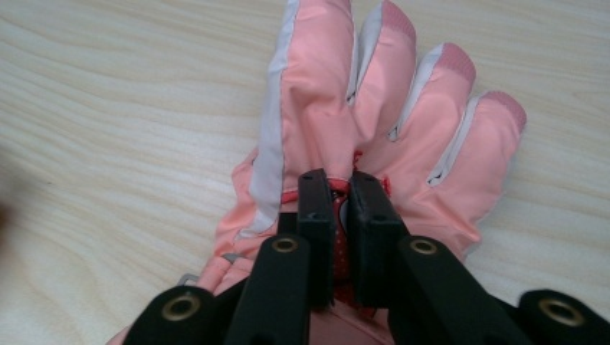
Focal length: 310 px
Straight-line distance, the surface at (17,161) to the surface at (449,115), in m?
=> 0.199
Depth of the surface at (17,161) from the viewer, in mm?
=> 154
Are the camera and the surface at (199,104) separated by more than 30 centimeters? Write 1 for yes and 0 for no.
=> 0
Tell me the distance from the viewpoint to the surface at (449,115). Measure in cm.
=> 11.2
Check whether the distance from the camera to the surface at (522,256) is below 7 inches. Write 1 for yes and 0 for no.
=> 1
